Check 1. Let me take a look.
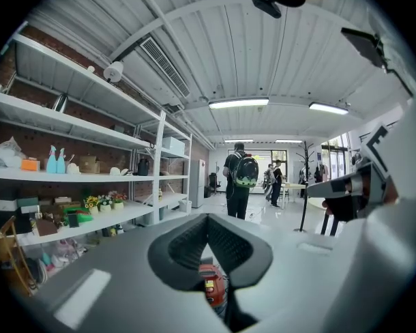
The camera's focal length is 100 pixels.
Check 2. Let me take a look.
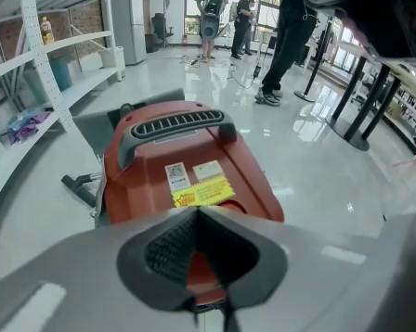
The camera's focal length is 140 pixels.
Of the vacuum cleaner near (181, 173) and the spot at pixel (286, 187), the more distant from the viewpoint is the spot at pixel (286, 187).
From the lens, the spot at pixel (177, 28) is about 3.06 m away.
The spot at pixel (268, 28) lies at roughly 3.32 m from the camera.
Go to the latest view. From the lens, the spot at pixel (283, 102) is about 1.24 m away.
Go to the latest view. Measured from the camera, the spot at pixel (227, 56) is 2.65 m away.
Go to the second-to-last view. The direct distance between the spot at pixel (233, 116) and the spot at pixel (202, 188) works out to 2.36 m.
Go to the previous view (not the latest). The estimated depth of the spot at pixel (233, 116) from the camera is 2.91 m.
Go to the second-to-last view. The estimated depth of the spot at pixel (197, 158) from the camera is 4.27 m.
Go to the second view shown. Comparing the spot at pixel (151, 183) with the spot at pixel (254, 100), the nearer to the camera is the spot at pixel (151, 183).
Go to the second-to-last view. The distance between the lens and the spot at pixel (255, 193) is 4.99 m.
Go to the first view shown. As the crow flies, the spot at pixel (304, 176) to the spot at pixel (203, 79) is 5.39 m.
